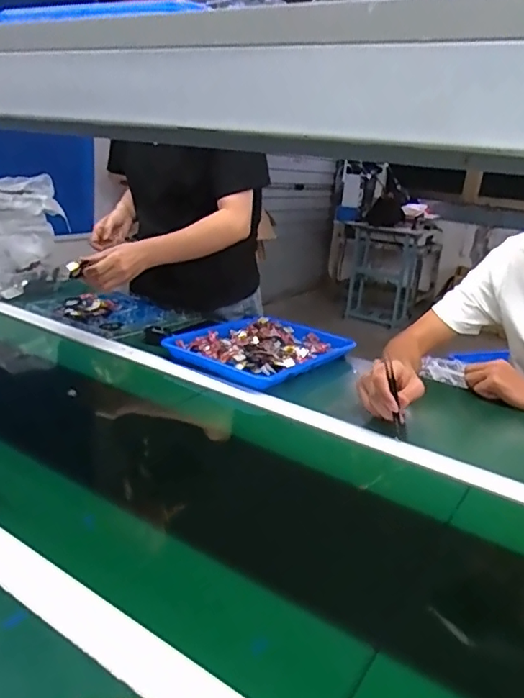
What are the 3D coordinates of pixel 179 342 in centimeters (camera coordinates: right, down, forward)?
(-14.5, -1.2, 95.5)

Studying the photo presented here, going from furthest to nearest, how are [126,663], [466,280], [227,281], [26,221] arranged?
[26,221] > [227,281] > [466,280] > [126,663]

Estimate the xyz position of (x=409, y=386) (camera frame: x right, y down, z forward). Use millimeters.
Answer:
(207, 52, 760)

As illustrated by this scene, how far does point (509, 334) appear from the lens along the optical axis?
0.983 meters

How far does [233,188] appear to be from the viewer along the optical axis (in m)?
1.041

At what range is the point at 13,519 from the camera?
545mm

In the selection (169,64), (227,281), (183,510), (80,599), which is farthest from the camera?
(183,510)

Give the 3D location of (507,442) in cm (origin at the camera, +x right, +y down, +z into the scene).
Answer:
(40.2, 15.3, 89.2)

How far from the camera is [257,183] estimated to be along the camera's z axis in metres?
1.061

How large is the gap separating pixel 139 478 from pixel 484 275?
1000mm

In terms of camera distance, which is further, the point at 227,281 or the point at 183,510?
the point at 183,510

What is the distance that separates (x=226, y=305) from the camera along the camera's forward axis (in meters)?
1.201

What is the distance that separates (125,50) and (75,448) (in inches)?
50.14

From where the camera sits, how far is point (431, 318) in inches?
39.93

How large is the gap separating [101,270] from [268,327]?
330 mm

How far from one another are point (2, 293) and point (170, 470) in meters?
0.612

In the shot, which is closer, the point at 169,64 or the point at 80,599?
the point at 169,64

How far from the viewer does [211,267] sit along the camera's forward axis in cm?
114.2

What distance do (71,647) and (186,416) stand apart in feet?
2.656

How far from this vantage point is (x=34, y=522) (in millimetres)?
547

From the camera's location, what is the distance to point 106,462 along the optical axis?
1439 millimetres

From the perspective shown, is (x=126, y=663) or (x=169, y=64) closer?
(x=169, y=64)

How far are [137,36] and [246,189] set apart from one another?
794 millimetres
